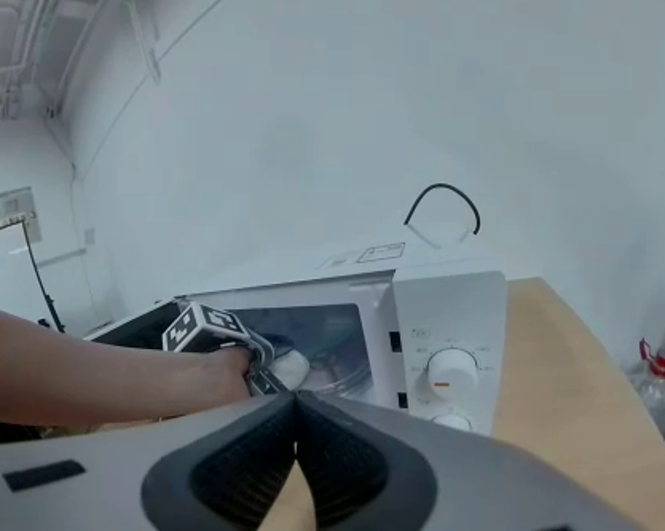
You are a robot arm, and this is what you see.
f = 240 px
Q1. What depth would a depth sensor at the camera report for point <271, 70>?
A1. 67.7 centimetres

Q2. Could you estimate how far point <358, 158> is from the camera?
A2. 68.5 centimetres

Q3. How do point <142, 209> and point <525, 241> compare, which is closer to the camera?
A3. point <525, 241>

Q4. Using depth, how far is point <160, 153> from point <358, 158>?
A4. 100.6 centimetres

